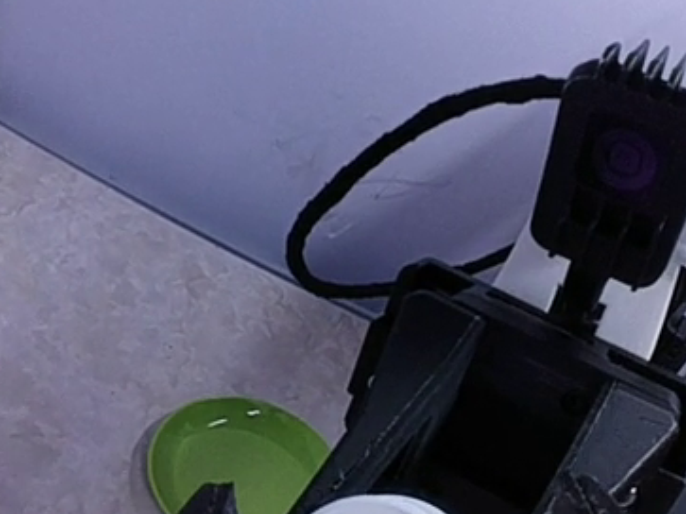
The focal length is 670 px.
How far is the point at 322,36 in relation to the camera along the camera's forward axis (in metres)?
0.66

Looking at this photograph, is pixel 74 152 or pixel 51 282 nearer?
pixel 51 282

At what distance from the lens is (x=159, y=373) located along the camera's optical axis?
54.2 cm

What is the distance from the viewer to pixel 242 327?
62.7 cm

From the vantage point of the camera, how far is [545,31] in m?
0.60

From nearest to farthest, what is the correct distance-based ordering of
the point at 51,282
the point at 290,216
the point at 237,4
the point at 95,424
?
the point at 95,424
the point at 51,282
the point at 237,4
the point at 290,216

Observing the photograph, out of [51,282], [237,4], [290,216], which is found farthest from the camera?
[290,216]

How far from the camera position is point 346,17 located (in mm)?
647

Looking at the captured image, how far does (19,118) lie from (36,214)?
26.1 cm

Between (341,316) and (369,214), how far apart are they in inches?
4.84

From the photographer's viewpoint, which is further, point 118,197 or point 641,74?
point 118,197

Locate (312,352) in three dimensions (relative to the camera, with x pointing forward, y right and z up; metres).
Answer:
(0.636, -0.029, -0.091)

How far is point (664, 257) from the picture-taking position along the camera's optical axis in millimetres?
137

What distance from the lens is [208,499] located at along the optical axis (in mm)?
91

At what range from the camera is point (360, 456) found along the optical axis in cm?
13.4

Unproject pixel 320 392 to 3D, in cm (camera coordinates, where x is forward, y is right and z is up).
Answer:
(59.6, -2.1, -12.2)

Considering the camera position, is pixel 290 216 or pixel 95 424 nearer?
pixel 95 424

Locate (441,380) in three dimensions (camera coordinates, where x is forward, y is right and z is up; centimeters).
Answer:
(15.1, 2.2, -2.9)

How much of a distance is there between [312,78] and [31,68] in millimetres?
384

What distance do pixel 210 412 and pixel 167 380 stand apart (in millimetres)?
54

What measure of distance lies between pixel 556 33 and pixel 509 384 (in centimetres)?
52.7

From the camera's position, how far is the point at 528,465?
17.0 cm

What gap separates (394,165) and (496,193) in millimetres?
114
